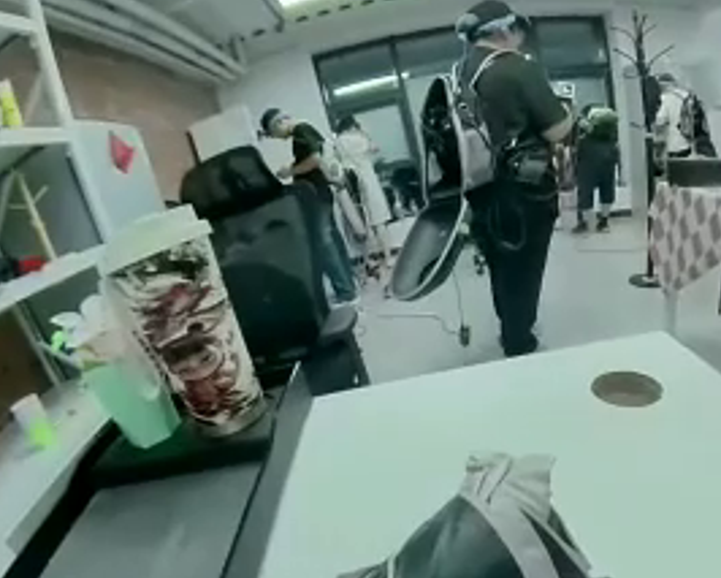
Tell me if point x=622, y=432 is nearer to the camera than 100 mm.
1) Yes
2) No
2)

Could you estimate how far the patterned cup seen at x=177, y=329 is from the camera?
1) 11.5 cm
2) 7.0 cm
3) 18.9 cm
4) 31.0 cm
4)

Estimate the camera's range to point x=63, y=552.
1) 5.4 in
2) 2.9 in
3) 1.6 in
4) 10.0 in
4)

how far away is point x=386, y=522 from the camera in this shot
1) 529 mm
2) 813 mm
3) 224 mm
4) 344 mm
3)

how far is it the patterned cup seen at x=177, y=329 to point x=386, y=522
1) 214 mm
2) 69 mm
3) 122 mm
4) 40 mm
1)

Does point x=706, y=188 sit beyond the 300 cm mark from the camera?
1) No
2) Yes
1)

